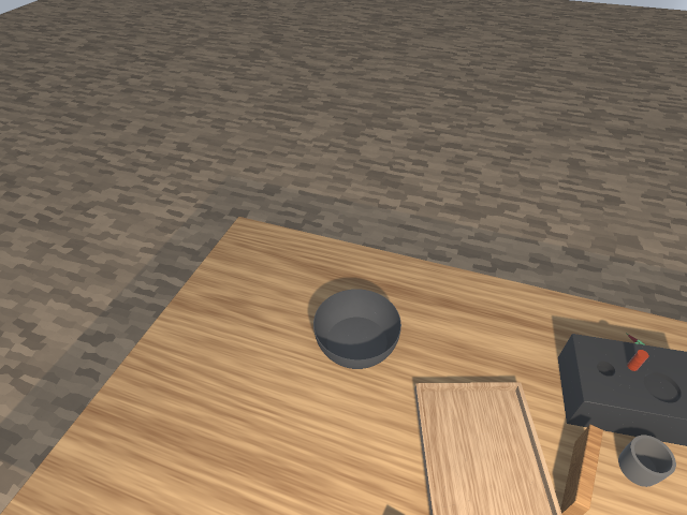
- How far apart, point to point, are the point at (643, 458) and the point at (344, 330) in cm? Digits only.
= 39.9
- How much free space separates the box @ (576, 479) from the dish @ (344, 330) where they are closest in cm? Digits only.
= 24.1
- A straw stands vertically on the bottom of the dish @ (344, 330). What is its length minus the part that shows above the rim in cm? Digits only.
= 4.5
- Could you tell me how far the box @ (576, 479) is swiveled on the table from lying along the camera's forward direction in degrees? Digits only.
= 30
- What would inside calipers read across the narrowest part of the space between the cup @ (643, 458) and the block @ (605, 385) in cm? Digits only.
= 1.6
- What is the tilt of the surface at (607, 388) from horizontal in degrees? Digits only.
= 0
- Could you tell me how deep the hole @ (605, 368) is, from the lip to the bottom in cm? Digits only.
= 1.1
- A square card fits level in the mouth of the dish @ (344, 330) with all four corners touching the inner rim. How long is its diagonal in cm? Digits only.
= 11.9
